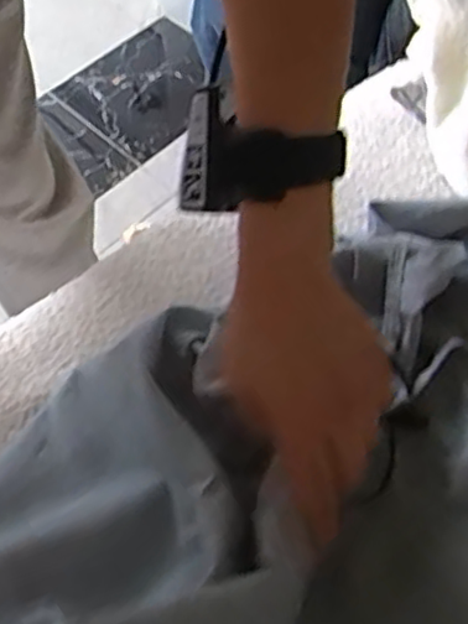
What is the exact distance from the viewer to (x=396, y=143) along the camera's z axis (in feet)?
2.188

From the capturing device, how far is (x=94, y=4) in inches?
60.86

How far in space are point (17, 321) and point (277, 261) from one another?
28.3 cm

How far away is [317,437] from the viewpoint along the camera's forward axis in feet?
1.272

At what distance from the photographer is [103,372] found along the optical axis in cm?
50.7

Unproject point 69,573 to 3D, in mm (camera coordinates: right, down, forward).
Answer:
(-92, 143, 458)

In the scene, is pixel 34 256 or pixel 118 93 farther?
pixel 118 93

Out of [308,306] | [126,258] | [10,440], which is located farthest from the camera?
[126,258]

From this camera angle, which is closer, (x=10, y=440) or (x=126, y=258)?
(x=10, y=440)

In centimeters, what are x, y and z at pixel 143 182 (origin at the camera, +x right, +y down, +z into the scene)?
(-14.6, -20.7, 122.2)

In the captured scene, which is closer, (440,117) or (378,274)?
(378,274)

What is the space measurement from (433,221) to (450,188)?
10.2 centimetres

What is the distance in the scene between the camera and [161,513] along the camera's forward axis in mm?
467

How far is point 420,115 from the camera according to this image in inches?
25.87

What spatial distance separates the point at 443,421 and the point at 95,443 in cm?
21.2

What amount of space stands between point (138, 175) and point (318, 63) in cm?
89.8

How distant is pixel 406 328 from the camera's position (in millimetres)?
489

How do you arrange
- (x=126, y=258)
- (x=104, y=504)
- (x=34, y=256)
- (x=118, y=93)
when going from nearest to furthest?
(x=104, y=504) → (x=126, y=258) → (x=34, y=256) → (x=118, y=93)

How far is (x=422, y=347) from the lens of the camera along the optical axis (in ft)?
1.631

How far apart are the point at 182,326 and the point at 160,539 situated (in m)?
0.128

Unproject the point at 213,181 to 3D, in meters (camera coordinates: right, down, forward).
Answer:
(-0.011, -0.071, 0.413)

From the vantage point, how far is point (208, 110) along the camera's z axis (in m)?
0.405

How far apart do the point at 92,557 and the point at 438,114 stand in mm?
431
